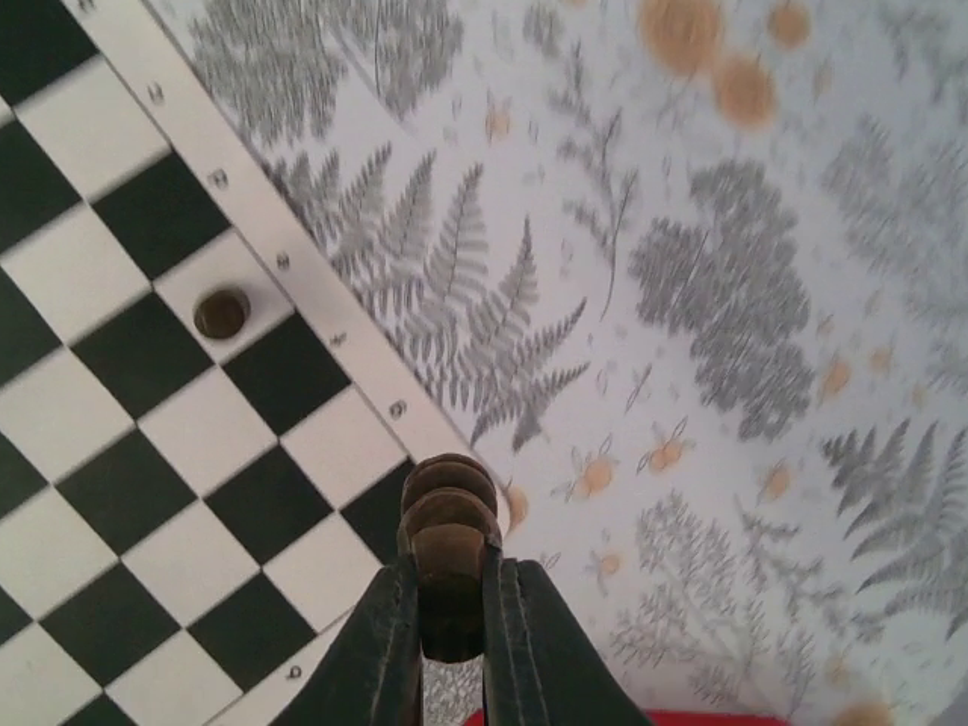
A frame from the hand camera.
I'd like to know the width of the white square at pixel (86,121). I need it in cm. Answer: Somewhere near 3.6 cm.
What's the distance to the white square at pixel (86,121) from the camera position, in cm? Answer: It's roughly 22.9 cm from the lens.
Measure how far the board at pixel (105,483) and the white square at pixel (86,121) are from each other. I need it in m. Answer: Looks like 0.131 m.
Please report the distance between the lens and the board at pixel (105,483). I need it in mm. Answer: Close to 241 mm.
